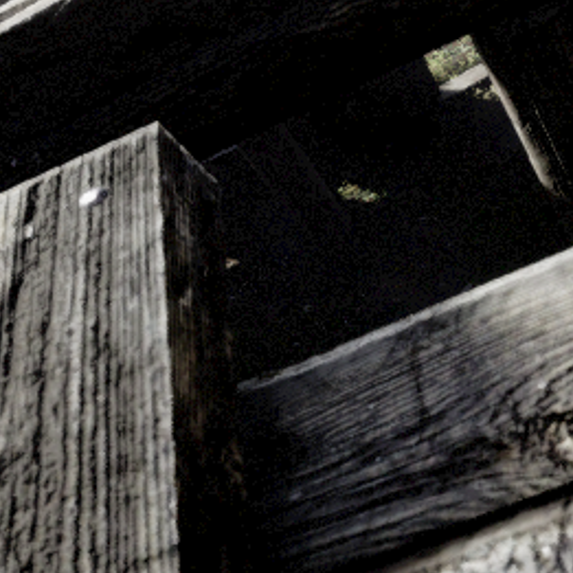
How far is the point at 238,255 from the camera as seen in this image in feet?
36.3

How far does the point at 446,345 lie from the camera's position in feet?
2.73

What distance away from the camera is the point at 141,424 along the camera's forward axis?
28.6 inches

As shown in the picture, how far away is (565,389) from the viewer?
2.30 ft

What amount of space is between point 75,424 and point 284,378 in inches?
11.0

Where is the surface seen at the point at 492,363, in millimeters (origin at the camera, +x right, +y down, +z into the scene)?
(237, 85, 775)

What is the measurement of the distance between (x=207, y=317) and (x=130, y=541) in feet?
0.85

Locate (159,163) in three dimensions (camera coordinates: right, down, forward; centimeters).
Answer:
(-15, -15, 87)

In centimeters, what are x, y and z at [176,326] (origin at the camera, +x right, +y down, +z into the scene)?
(-11, 4, 78)

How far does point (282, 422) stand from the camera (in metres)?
0.91

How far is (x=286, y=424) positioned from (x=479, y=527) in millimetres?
333

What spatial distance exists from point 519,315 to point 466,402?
4.8 inches

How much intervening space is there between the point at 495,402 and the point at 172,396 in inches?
13.2

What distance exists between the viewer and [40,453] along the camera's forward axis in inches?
30.6

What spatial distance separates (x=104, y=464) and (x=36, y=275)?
277 millimetres

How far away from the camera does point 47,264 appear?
2.94 feet

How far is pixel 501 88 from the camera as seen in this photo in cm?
297

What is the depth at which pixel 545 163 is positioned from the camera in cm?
320
